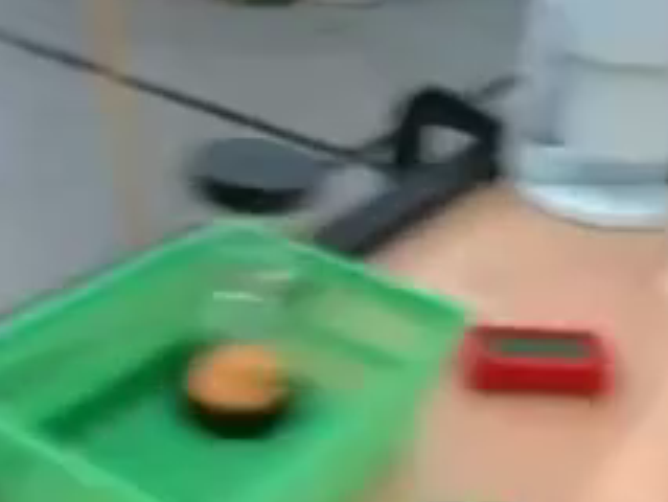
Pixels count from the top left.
Comparing point x=1, y=296 with point x=233, y=123, the object at greater depth is point x=233, y=123.
Seen from the camera, point x=381, y=309 lies at a depth of 0.4 metres.
Straight-line distance, point x=39, y=421 to point x=214, y=42: 3.4 metres.
The camera sees point x=39, y=421 at a depth of 0.3 metres.
Of point x=214, y=42 and point x=152, y=400, the one in front from the camera's view is point x=152, y=400.
The 3D distance between point x=381, y=309 and point x=396, y=20 comes to 3.9 metres.
Point x=396, y=20 lies at roughly 4.1 metres from the camera.
